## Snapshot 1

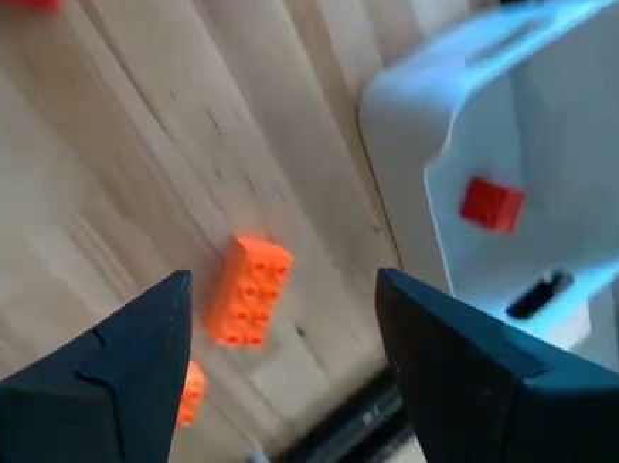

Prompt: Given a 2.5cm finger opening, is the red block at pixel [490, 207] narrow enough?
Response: Nope

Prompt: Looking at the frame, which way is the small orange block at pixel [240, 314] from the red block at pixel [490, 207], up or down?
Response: Down

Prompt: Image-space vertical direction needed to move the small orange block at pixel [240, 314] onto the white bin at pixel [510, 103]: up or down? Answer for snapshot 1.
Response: Up

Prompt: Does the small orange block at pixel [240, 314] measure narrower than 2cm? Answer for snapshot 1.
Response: Nope

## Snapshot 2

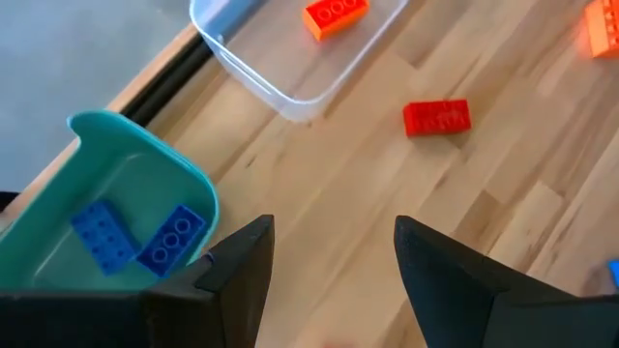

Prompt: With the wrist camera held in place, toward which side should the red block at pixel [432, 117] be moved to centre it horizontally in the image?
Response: Left

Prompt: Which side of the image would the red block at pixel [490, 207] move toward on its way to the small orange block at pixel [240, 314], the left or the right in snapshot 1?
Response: Left

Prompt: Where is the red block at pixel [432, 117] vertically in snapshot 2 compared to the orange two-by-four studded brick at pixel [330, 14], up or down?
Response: Down

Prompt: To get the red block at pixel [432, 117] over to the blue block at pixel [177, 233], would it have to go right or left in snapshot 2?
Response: Left

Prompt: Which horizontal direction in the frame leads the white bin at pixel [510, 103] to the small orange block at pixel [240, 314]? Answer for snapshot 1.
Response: Left

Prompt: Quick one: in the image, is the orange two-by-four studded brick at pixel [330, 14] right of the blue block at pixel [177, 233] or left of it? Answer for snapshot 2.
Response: Right

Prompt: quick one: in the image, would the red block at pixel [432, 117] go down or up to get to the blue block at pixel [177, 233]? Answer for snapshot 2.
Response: Down

